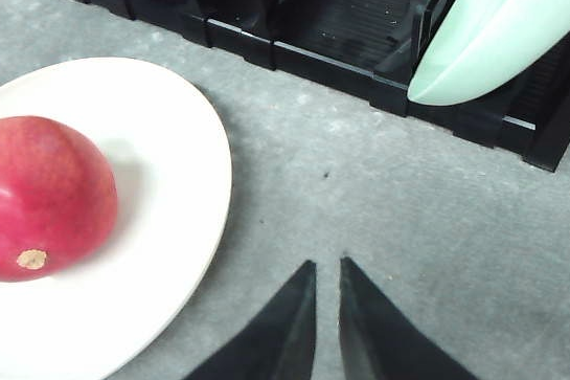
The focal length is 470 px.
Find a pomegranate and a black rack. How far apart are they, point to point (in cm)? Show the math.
Pomegranate: pixel (51, 200), depth ≈ 20.7 cm
Black rack: pixel (333, 8), depth ≈ 31.9 cm
Offset across the image ≈ 17.2 cm
Depth offset = 31.9 - 20.7 = 11.2 cm
Total distance = √(offset across the image² + depth offset²) = √(17.2² + 11.2²) = 20.5 cm
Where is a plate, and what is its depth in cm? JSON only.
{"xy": [63, 330], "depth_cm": 23.7}
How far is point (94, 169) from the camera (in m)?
0.231
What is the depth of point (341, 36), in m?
0.306
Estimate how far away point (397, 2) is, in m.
0.314
